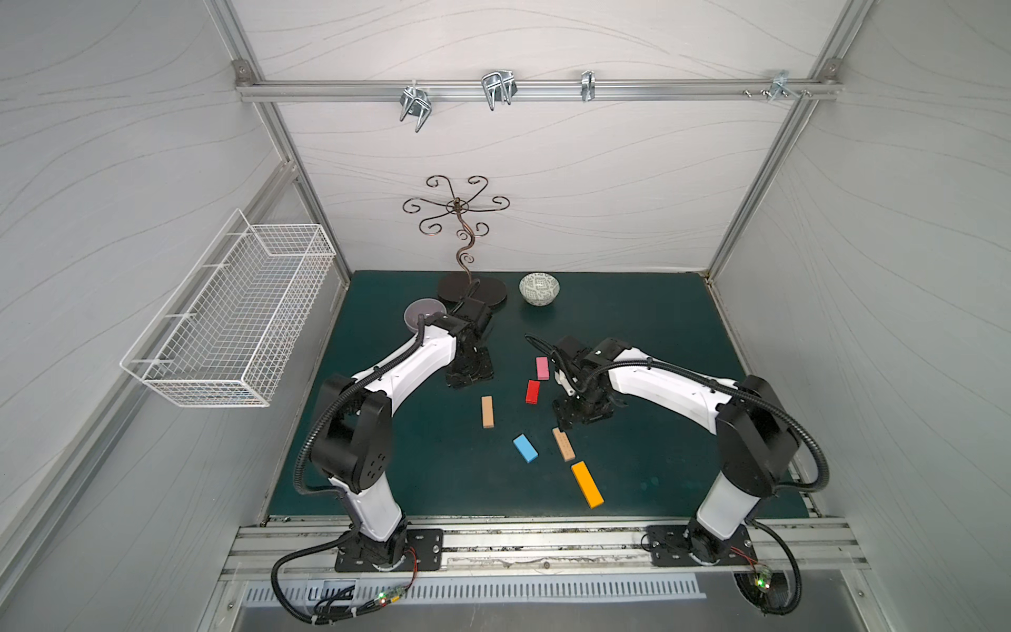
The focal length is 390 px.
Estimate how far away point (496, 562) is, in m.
0.737
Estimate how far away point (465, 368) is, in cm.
76.4
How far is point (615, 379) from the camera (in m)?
0.608
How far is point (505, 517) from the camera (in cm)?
81.7
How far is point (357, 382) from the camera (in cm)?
50.1
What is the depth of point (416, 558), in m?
0.735
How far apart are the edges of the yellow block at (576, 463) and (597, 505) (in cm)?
9.0
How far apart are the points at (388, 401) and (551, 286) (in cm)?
76.4
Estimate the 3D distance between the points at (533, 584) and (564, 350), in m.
0.440
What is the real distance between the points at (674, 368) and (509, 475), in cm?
46.8
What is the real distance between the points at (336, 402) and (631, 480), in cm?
65.9
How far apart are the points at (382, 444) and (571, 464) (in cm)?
50.0
